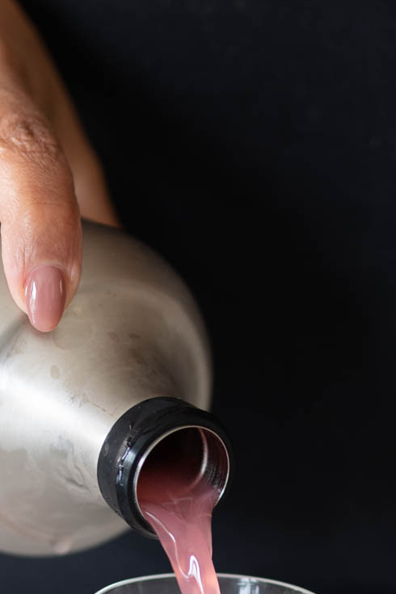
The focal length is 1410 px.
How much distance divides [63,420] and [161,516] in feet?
0.18

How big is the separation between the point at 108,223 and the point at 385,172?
186 millimetres

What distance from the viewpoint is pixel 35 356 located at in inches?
22.5

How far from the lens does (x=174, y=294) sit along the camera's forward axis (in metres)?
0.63

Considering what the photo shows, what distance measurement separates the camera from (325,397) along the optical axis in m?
0.84

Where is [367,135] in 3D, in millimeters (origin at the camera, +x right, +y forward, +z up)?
(93, 801, 88)

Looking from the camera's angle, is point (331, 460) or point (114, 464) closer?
point (114, 464)

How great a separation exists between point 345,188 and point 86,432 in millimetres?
315

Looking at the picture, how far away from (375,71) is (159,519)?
0.34 metres

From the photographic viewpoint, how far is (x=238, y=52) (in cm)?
80

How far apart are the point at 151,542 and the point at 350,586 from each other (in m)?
0.13

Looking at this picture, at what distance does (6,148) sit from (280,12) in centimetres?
22

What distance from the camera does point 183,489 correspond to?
0.57 m

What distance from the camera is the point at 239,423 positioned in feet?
2.79

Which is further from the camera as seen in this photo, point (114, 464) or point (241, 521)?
point (241, 521)

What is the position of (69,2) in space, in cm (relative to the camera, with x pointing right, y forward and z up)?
(-7, 83, 17)

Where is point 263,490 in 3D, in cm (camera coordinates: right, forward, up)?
(4, 84, -12)

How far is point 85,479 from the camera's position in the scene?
22.1 inches

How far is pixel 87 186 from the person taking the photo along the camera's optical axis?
74 centimetres

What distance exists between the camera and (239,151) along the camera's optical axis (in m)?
0.82
